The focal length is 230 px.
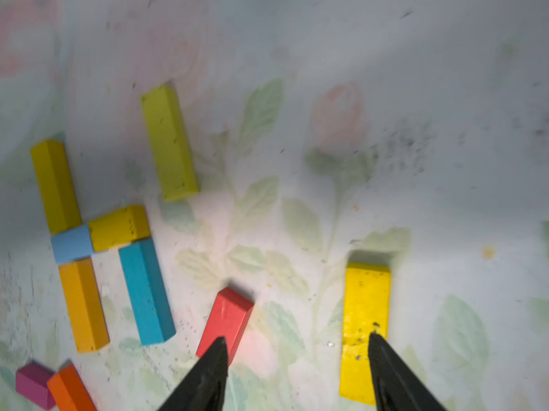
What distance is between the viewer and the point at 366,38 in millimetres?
158

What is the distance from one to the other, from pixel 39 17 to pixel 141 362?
0.366 metres

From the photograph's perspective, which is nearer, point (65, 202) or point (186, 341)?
point (186, 341)

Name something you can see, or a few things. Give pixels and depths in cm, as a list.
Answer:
- short yellow block (119, 227): 23.0 cm
- teal block (144, 292): 22.3 cm
- mustard block (54, 185): 25.7 cm
- light blue block (72, 244): 25.4 cm
- amber block (83, 303): 25.4 cm

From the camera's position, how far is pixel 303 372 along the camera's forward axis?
0.186 m

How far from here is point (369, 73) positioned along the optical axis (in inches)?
6.22

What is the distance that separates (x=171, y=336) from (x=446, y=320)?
0.762 ft

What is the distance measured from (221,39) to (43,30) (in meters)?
0.229

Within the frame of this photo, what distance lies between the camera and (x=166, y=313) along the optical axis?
227 mm

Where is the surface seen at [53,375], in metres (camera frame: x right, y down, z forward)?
(-0.272, 0.197, 0.300)

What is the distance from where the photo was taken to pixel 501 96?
0.133m

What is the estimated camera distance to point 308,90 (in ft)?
0.570

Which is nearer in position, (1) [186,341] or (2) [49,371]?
(1) [186,341]

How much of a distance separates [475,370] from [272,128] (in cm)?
21.2

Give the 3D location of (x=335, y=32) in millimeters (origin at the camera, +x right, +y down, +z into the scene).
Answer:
(44, -115, 165)

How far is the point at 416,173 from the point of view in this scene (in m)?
0.151

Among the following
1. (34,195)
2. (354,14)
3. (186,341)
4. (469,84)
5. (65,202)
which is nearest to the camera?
(469,84)

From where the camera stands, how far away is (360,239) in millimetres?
165
